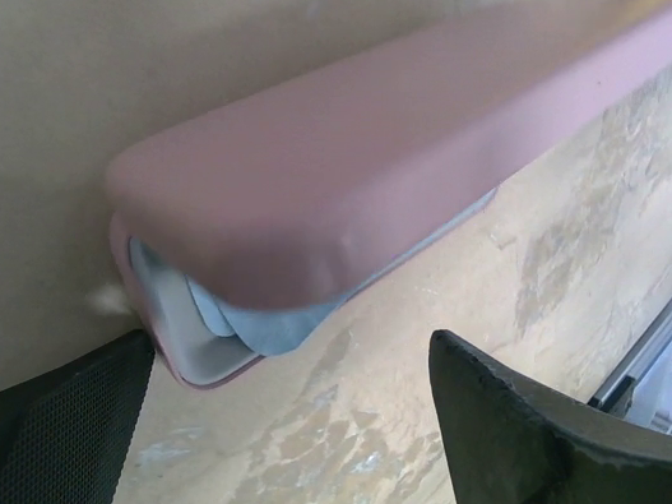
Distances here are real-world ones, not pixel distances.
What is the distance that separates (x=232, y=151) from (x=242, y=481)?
154 millimetres

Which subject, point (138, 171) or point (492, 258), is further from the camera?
point (492, 258)

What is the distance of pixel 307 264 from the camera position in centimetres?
7.4

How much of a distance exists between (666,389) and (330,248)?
0.936 m

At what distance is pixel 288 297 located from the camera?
0.246ft

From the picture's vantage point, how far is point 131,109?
0.406 ft

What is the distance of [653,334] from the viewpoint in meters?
0.616

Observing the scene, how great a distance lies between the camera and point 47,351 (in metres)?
0.130

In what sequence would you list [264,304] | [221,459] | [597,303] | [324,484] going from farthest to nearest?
[597,303]
[324,484]
[221,459]
[264,304]

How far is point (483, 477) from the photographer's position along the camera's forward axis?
10.4 cm

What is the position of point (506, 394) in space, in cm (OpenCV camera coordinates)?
(3.2, 2.7, 9.4)

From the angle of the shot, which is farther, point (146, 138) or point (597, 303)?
point (597, 303)

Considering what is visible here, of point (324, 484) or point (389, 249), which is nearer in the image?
point (389, 249)

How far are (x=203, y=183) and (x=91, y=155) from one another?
4.8cm

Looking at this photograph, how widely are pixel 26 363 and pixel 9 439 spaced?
0.196 ft

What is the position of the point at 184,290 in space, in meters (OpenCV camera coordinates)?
(-0.041, 0.010, 0.133)

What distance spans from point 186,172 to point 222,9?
0.058 meters

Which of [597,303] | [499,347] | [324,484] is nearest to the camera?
[324,484]

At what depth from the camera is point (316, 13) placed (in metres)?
0.151

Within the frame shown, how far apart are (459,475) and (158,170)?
99 millimetres

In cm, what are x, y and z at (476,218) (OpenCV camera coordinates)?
(7.1, -1.7, 25.5)

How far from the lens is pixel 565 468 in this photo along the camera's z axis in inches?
2.82

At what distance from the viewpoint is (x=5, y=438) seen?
0.245ft
